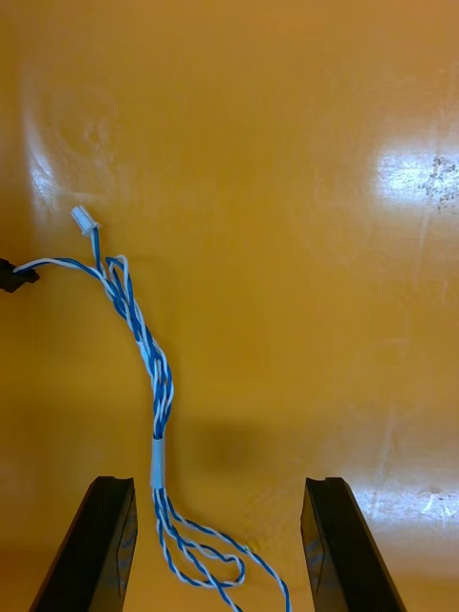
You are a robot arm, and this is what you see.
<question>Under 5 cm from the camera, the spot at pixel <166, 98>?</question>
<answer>no</answer>
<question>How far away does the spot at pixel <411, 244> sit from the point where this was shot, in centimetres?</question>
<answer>12 cm</answer>
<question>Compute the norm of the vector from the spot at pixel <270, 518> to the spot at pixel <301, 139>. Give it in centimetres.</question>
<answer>14 cm</answer>
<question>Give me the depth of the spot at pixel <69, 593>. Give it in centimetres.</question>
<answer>7 cm</answer>
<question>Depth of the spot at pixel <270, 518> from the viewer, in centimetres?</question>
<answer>15 cm</answer>
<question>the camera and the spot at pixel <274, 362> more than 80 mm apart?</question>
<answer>yes</answer>
